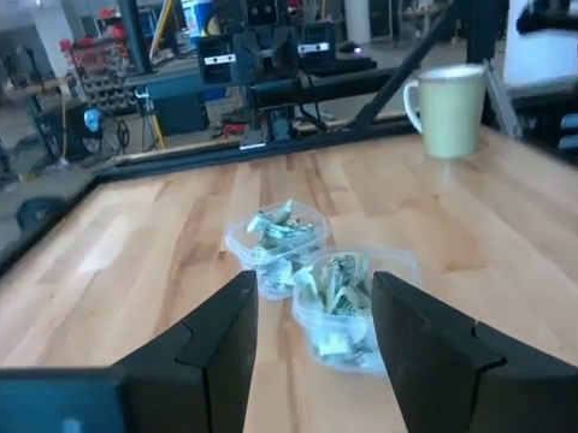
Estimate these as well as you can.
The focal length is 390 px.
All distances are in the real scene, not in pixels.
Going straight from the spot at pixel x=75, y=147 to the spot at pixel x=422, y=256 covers 370.4 cm.
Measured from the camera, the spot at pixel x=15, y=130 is 336.2 cm away.
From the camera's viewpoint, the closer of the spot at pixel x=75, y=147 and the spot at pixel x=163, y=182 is the spot at pixel x=163, y=182.
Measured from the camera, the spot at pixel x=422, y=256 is 30.1 cm away.
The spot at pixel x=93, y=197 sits 49.2 cm from the camera.
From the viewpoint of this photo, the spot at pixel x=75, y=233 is 42.1 cm away.
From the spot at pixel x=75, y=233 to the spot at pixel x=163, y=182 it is 12.3 cm.
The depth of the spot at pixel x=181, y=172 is 51.4 cm.
